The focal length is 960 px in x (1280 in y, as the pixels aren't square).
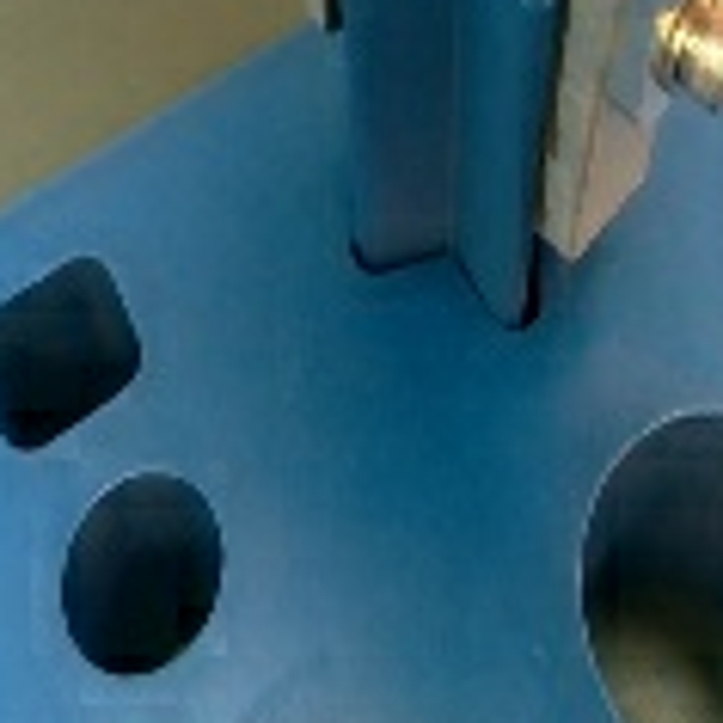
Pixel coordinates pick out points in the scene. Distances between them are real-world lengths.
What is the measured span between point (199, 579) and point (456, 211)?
2.32 inches

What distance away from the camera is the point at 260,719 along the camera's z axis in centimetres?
12.8

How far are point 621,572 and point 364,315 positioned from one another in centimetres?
5.7

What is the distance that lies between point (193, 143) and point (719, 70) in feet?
0.306

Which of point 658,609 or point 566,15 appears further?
point 658,609

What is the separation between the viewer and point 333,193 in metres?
0.162

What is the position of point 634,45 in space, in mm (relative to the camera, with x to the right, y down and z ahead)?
(32, -28, 110)

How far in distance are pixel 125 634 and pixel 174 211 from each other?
0.170 ft

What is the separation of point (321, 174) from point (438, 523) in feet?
0.170

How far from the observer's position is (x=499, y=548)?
5.29 inches

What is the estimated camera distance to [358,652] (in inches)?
5.12

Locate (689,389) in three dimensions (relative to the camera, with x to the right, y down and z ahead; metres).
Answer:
(0.049, 0.003, 0.143)

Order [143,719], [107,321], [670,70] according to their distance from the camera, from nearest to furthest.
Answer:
[670,70] → [143,719] → [107,321]

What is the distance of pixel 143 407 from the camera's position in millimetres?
148

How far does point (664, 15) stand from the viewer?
0.106 m

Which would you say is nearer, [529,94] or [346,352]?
[529,94]

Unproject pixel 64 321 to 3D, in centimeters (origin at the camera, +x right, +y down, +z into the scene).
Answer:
(-5.1, -0.5, 16.6)

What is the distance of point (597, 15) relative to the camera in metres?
0.109

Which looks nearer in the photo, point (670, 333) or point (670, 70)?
point (670, 70)

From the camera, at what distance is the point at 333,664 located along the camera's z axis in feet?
0.426

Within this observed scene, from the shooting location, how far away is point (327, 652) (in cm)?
13.1

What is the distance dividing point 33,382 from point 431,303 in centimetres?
7.1

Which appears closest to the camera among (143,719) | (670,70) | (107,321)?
(670,70)
